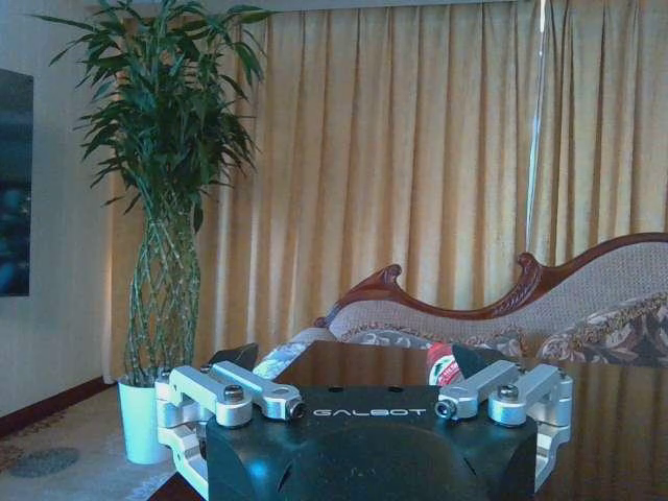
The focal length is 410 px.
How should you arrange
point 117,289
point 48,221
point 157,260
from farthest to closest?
point 117,289, point 48,221, point 157,260

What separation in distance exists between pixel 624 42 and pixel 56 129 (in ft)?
10.025

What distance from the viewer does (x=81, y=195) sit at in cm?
235.1

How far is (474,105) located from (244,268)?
62.88 inches

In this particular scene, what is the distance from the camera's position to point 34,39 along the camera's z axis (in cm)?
202.4

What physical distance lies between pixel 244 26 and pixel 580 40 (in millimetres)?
1887

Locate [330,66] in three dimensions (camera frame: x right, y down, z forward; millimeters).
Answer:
(-38, -1097, 2368)

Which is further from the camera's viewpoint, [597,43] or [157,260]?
[597,43]

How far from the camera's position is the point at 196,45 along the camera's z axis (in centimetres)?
199.7

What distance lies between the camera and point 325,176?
237.9cm

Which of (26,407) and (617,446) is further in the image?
(26,407)

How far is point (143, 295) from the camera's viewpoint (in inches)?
74.36

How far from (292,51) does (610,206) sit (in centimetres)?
196.7

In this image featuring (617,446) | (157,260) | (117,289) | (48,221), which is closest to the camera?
(617,446)

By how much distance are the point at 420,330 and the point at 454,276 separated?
0.765 meters

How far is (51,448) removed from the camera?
6.063 ft

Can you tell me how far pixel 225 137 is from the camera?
1.836 metres

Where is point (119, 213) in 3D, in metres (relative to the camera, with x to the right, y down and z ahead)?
(-1.362, -0.265, 2.557)

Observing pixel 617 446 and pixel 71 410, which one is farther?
pixel 71 410

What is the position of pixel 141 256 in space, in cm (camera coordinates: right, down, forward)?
(-84.0, 0.2, 175.7)

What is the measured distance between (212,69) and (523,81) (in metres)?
1.621

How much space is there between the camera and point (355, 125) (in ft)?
7.722

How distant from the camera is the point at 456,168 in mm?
2269
